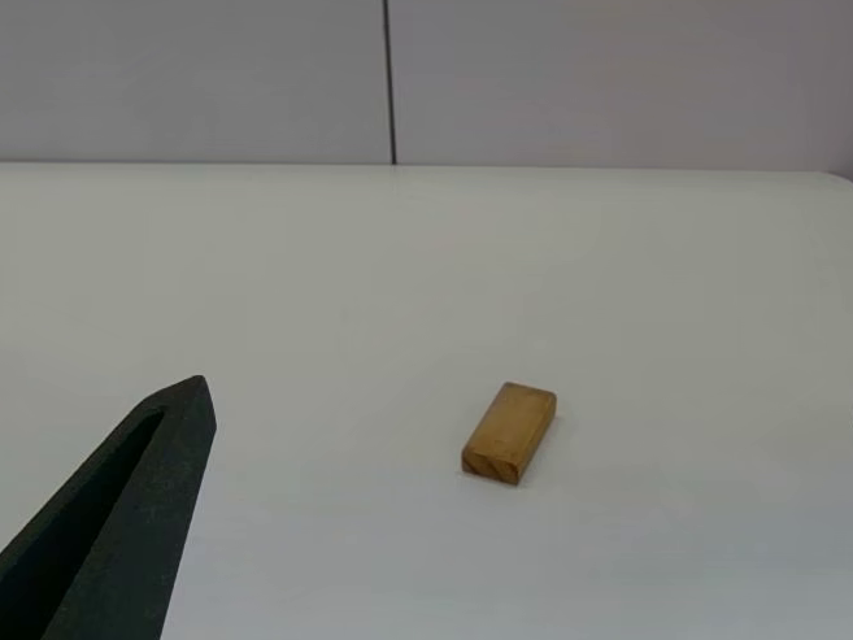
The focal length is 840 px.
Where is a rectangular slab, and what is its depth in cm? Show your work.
Position in the image: (512, 434)
Endpoints: (481, 418), (539, 447)
Size in the image = sqrt((539 - 481)^2 + (447 - 418)^2) = 65 px
Actual size: about 3.0 cm
Distance = focal length * actual size / size in the image = 840 * 3.0 / 65 = 38.8 cm
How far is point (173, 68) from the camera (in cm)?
60.1
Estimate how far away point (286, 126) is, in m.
0.625
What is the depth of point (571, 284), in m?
0.519
